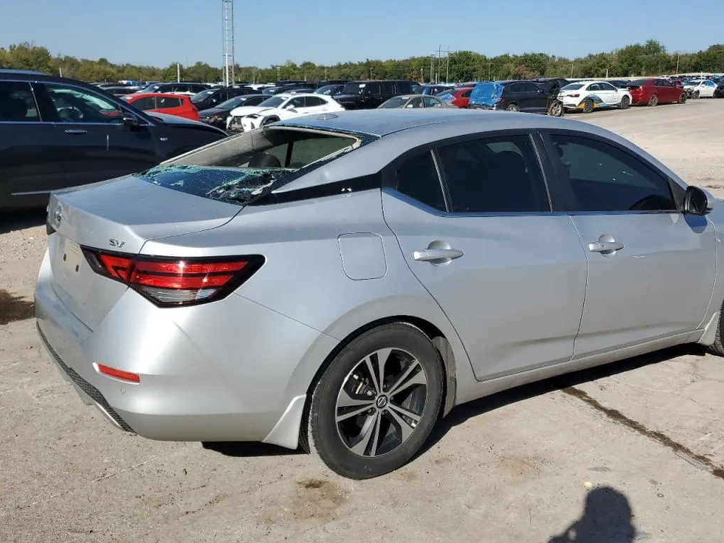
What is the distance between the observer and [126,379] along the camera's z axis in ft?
9.83

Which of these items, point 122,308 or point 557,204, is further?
point 557,204

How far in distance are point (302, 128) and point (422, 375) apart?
1.51m

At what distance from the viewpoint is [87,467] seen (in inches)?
142

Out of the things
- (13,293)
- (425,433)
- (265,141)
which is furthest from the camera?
(13,293)

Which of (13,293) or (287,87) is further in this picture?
(287,87)

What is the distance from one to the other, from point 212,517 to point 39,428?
52.6 inches

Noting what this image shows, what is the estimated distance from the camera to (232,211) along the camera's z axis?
3.15 meters

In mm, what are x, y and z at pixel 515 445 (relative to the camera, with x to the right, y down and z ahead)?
(781, 881, 3839)

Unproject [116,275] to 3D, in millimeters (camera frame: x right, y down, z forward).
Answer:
(-973, 15, 3055)

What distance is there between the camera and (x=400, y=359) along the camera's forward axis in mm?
3449

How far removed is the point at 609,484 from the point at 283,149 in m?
2.37

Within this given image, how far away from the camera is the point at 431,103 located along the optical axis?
27533 millimetres

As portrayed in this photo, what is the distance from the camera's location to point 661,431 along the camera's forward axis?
3998 millimetres

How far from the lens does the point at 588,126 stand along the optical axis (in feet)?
14.2

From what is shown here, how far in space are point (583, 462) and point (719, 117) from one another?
30.7m

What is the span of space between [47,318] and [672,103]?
45.6 meters

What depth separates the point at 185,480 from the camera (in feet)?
11.5

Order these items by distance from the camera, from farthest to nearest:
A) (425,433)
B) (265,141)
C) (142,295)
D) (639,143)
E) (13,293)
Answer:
(639,143) → (13,293) → (265,141) → (425,433) → (142,295)

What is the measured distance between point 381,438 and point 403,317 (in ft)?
1.92

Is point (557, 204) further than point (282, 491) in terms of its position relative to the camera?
Yes

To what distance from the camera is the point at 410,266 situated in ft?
11.0

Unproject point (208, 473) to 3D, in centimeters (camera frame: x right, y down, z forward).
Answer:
(-72, 95, 358)
